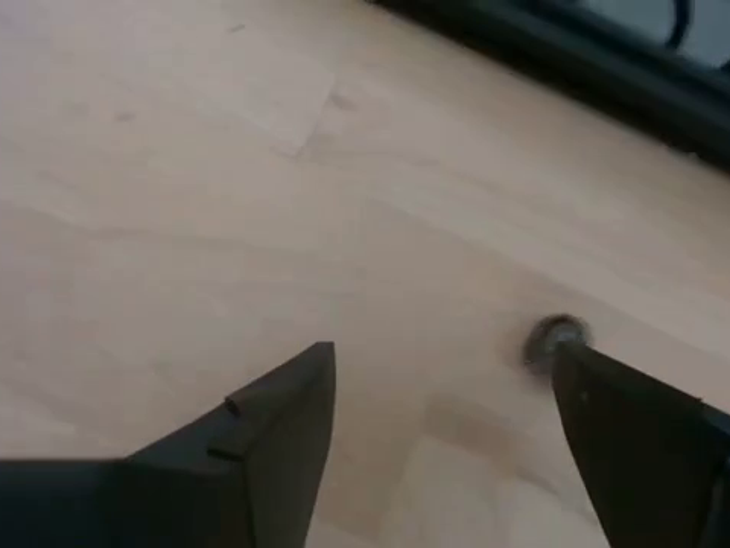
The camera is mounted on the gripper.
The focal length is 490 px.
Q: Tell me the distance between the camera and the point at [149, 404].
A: 147 mm
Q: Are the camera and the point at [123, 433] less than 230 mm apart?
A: Yes
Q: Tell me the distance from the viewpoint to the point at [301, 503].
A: 82 mm
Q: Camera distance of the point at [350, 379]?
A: 152 mm
